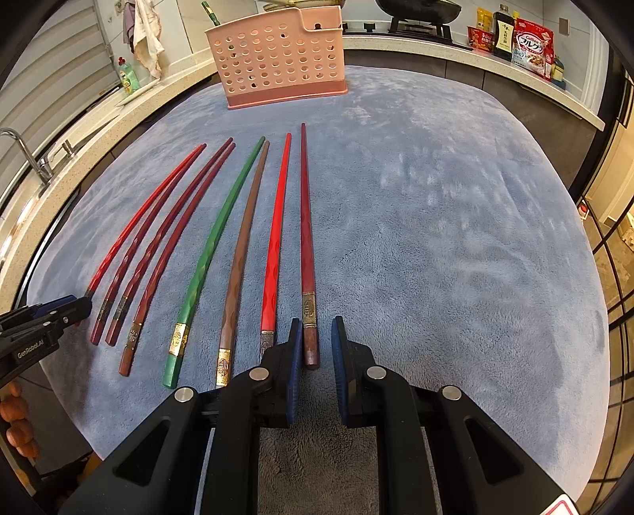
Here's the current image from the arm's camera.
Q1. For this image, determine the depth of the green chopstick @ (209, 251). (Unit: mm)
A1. 156 mm.

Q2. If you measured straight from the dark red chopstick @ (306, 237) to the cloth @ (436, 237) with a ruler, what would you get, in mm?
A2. 84 mm.

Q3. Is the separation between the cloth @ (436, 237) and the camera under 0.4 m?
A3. Yes.

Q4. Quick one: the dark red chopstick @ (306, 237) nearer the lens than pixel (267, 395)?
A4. No.

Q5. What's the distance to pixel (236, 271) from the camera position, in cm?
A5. 14.5 cm.

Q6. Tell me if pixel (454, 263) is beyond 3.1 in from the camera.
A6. Yes.

